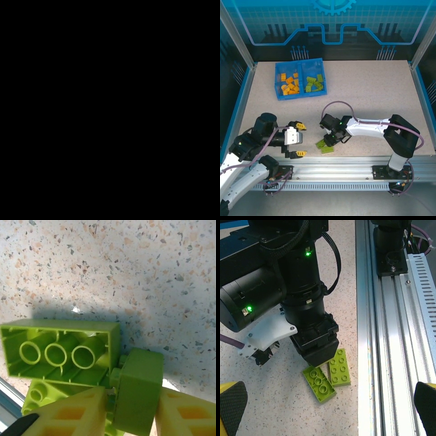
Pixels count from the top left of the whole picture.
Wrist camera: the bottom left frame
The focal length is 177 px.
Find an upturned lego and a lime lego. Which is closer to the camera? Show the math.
Upturned lego: pixel (59, 352), depth: about 10.0 cm
Lime lego: pixel (138, 393), depth: about 8.0 cm
Compare the depths: 8.0 < 10.0
Closer: lime lego
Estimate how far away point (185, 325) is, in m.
0.098
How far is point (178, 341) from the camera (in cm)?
10.0
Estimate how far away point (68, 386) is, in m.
0.104
